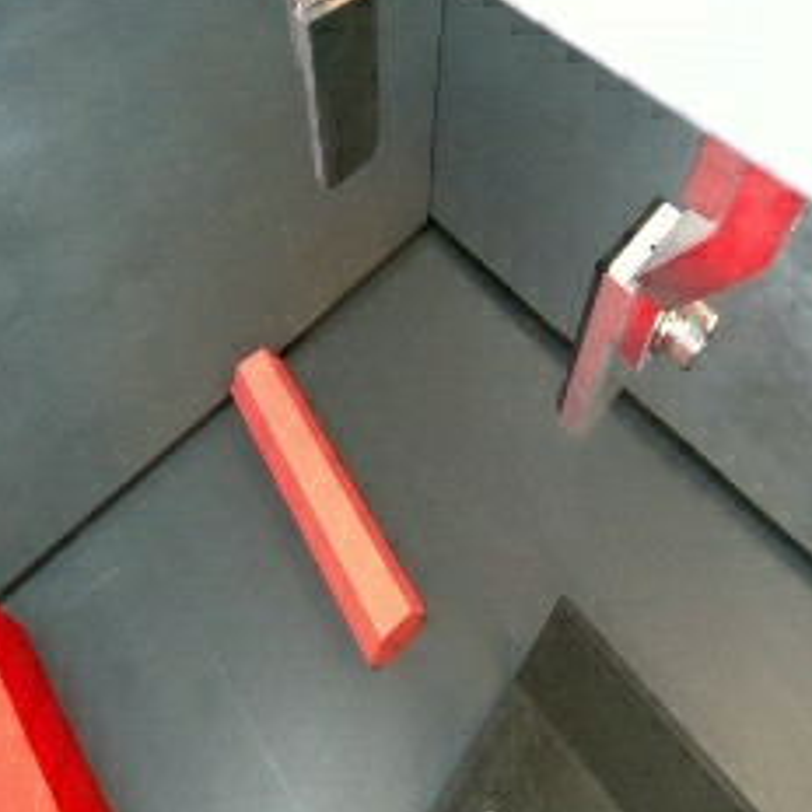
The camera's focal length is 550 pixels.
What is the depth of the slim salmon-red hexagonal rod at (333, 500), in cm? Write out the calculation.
Physical span ≈ 3.3 cm
Edge pixels: (296, 521), (355, 489)
Apparent span = √((355 − 296)² + (521 − 489)²) = 67 px
Depth = focal length × physical span / apparent span = 550 × 3.3 / 67 = 27.1 cm
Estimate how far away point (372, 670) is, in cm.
27.2
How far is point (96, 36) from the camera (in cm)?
29.5
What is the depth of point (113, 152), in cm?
30.1
